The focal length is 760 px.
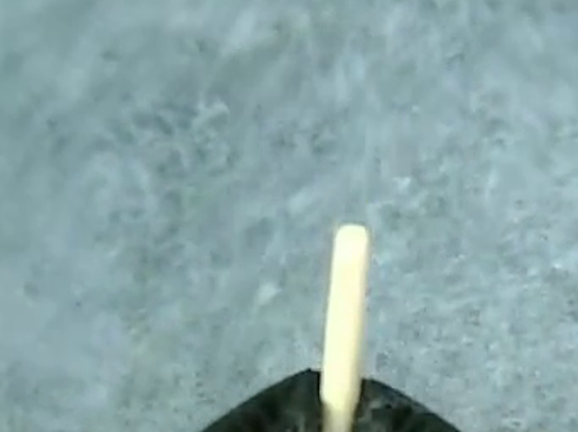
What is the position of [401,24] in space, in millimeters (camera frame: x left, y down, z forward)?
(-18, -31, 124)

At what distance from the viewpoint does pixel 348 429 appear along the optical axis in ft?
0.40

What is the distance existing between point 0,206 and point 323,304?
2.42 inches

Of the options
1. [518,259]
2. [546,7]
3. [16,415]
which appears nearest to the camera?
[546,7]

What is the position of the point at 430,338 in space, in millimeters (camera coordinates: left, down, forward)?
(-29, 25, 152)

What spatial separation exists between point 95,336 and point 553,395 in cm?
9.6

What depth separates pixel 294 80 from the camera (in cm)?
12.9

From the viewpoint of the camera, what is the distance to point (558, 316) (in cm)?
14.7

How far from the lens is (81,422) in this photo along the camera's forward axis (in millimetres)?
168

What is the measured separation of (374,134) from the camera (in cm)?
13.3

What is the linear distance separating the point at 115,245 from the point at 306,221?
0.04 m

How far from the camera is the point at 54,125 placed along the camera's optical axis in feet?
0.45

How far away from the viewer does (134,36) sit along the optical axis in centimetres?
12.9

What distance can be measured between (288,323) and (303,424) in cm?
4.0

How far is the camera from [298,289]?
0.488ft

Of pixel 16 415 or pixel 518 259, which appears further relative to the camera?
pixel 16 415

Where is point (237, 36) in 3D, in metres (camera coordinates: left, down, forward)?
(0.008, -0.029, 0.127)

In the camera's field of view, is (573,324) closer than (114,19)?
No

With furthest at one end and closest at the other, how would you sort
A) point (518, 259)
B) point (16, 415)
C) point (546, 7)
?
1. point (16, 415)
2. point (518, 259)
3. point (546, 7)

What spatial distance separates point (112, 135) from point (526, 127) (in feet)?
0.23

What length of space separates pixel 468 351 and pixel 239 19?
7.9 cm

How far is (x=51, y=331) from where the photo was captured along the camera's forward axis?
0.16m

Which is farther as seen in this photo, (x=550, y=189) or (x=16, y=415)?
(x=16, y=415)
